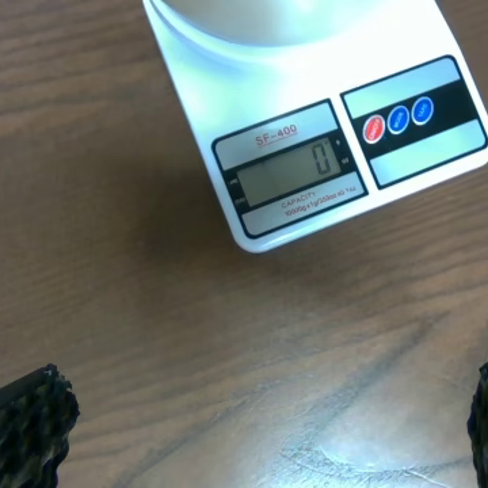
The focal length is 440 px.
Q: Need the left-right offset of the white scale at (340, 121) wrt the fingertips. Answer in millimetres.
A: That's 34 mm right.
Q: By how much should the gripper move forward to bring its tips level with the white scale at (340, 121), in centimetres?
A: Around 16.6 cm to go.
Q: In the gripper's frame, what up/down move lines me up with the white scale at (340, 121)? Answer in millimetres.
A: Go 29 mm up.
